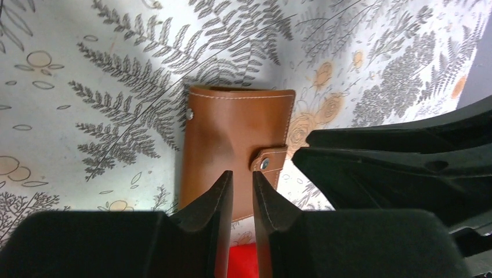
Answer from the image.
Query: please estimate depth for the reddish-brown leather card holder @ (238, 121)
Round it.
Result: 15 cm.
